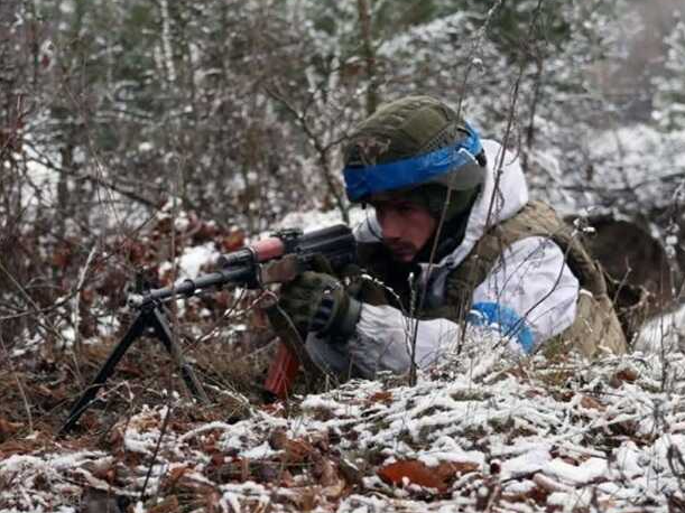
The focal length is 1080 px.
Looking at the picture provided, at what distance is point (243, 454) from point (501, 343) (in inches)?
38.1

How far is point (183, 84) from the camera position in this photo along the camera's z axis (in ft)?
27.9

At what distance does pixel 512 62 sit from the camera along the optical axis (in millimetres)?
11091

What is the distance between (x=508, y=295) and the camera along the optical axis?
4050mm

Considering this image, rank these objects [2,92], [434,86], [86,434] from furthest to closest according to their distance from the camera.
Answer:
[434,86]
[2,92]
[86,434]

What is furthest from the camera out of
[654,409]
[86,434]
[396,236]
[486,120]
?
[486,120]

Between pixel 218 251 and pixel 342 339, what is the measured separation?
287cm

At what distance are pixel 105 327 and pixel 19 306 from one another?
19.8 inches

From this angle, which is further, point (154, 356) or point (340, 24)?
point (340, 24)

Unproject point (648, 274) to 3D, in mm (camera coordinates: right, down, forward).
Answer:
(2830, 171, 10014)

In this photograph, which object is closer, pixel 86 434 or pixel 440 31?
pixel 86 434

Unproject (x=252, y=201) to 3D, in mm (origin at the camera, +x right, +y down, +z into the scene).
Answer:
(-674, -417, 8121)

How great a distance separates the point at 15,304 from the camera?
522 centimetres

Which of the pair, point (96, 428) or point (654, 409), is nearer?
point (654, 409)

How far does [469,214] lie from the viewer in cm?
443

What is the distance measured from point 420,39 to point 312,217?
3706 mm

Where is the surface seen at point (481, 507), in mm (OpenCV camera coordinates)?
(317, 574, 2469)

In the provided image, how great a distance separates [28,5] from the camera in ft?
21.3

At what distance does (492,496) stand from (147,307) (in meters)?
1.56

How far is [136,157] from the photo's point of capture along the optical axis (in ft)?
27.2

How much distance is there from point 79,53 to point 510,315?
14.2ft

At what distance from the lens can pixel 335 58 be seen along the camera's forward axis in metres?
8.94

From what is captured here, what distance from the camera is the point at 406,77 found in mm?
7641
